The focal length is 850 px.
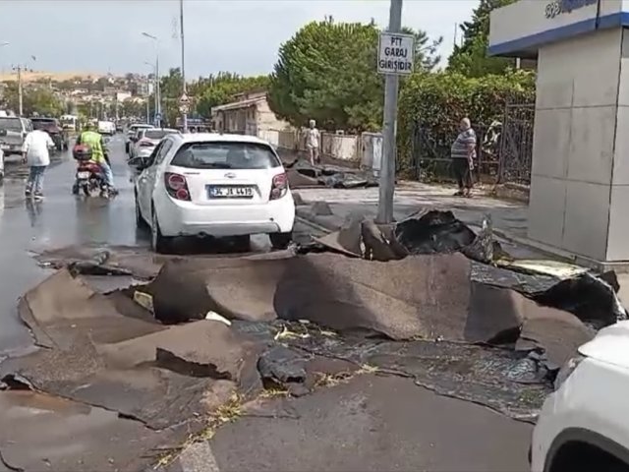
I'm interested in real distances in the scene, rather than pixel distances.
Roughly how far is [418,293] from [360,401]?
1588mm

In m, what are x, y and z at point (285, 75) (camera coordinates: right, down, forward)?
(-1.65, -9.15, 48.56)

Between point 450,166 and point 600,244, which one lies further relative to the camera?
point 450,166

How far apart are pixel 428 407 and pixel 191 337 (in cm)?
189

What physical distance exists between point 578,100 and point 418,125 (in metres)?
12.9

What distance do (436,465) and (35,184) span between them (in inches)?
637

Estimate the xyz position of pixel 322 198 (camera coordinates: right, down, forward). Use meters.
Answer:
(0.19, -0.88, 19.78)

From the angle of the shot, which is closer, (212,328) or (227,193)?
(212,328)

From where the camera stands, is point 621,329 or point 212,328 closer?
point 621,329

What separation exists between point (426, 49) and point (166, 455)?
3856 centimetres

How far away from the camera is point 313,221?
15.3 meters

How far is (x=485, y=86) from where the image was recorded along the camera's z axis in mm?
23614

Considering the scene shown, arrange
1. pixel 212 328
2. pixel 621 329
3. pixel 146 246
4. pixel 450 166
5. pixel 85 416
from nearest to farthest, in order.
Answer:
pixel 621 329, pixel 85 416, pixel 212 328, pixel 146 246, pixel 450 166

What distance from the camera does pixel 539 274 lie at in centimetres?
873

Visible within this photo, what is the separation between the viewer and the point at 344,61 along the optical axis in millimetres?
41576

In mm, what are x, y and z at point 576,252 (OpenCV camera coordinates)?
(3446, 213, 11165)

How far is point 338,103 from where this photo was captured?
4039 centimetres

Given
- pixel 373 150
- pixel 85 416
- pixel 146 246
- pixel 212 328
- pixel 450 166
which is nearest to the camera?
pixel 85 416

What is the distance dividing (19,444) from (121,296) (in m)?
3.01

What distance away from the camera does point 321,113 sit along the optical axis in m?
41.8

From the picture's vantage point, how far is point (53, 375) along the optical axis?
19.7ft

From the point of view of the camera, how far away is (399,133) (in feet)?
81.6

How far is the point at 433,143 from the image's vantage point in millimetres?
24229
